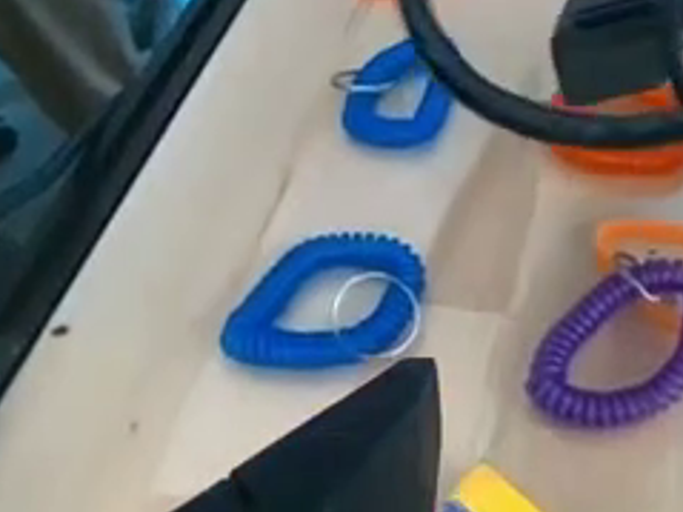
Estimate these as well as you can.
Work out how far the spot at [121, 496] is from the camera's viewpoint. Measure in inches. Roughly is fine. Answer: The depth is 10in.
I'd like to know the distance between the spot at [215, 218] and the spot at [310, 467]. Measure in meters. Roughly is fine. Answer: Somewhere around 0.24m.
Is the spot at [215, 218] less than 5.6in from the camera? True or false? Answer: false
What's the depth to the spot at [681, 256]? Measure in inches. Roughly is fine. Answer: About 11in.
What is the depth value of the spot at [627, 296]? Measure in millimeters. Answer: 255mm.
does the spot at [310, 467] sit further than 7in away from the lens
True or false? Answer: false
